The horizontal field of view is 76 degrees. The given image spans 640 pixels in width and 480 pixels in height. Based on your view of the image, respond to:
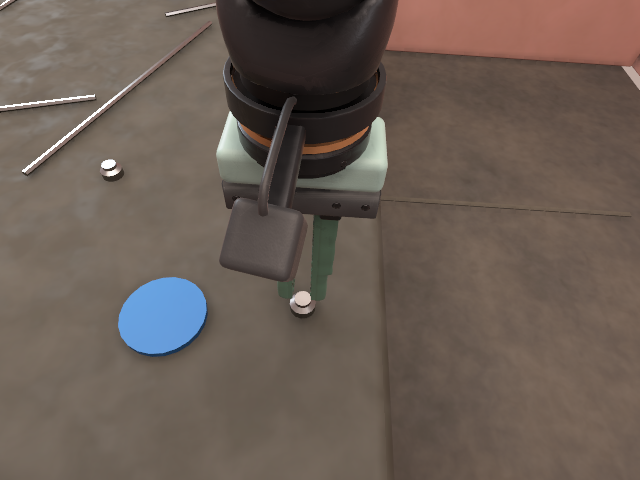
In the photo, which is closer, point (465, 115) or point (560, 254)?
point (560, 254)

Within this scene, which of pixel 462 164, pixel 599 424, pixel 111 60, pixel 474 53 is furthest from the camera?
pixel 474 53

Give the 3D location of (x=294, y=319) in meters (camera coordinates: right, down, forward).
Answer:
(-0.021, 0.067, 0.346)

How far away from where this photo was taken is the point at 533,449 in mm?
994

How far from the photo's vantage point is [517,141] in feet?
5.67

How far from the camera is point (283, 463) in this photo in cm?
27.9

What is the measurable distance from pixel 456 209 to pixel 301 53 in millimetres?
1420

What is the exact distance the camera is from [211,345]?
12.94 inches

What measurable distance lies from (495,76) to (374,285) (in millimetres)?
2045

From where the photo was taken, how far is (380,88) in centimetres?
16.9

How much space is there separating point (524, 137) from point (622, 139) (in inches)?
16.97

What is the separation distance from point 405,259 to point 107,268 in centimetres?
106.7

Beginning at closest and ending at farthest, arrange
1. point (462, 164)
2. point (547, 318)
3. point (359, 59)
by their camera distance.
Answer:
point (359, 59) → point (547, 318) → point (462, 164)

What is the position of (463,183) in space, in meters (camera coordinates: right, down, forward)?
(0.544, -0.214, 1.557)

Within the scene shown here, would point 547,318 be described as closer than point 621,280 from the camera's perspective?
Yes

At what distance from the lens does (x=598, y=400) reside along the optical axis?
1074mm

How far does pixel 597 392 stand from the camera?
42.77 inches

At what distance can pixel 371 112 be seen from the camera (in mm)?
168

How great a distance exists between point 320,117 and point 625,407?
1298 millimetres

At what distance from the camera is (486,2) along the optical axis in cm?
193.9

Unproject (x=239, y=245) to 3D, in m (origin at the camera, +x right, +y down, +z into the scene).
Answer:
(-0.026, 0.002, 0.131)

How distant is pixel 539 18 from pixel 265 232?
7.846 feet

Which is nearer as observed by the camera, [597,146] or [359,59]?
[359,59]
